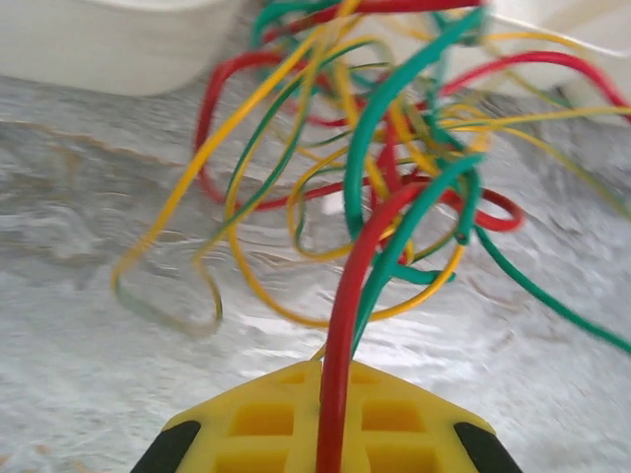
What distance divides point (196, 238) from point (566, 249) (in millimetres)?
280

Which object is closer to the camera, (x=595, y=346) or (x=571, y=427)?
(x=571, y=427)

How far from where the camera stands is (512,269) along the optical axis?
26.7 cm

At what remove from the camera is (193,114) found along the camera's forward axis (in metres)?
0.197

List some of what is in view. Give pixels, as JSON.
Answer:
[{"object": "red cable", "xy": [339, 325]}]

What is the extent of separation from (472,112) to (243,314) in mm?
221

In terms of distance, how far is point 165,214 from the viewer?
0.181 metres

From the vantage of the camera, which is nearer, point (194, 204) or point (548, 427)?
point (194, 204)

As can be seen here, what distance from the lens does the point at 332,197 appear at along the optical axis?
0.223 meters

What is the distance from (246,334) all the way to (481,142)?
215 millimetres

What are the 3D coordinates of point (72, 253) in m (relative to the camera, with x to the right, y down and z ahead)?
(-0.106, 0.007, 0.164)

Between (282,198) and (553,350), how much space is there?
0.226 m

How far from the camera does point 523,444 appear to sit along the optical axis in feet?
0.821

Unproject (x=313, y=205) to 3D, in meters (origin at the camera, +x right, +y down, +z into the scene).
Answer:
(-0.004, -0.018, 0.216)

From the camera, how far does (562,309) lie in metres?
0.287

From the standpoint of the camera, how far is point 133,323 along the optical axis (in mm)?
169

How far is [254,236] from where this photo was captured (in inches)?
7.85
